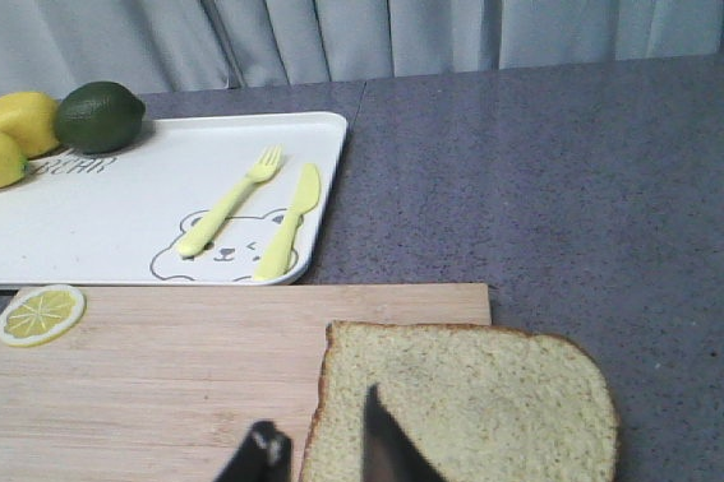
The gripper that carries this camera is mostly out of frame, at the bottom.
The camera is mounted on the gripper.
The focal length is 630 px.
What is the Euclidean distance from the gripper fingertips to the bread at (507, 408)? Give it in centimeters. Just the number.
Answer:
20.8
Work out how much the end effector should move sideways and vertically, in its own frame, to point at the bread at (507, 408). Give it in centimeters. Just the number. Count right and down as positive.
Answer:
8.9, 8.8
